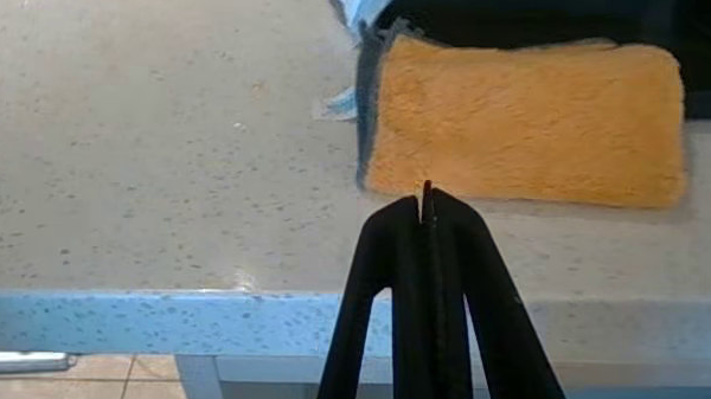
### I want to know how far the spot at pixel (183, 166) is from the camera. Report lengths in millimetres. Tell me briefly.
The estimated depth of the spot at pixel (183, 166) from the camera is 352 mm.

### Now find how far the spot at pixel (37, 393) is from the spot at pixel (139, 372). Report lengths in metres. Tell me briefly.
Straight-line distance, the spot at pixel (139, 372) to the spot at pixel (37, 393): 0.166 m.

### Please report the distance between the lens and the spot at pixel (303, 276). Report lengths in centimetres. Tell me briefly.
Along the camera's viewing axis, the spot at pixel (303, 276) is 29.7 cm out.

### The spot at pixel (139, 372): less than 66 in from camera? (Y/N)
Y.

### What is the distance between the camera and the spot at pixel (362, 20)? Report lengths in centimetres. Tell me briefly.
The spot at pixel (362, 20) sits 40.5 cm from the camera.

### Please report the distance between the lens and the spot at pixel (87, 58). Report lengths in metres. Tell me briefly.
The camera is separated from the spot at pixel (87, 58) by 0.429 m.

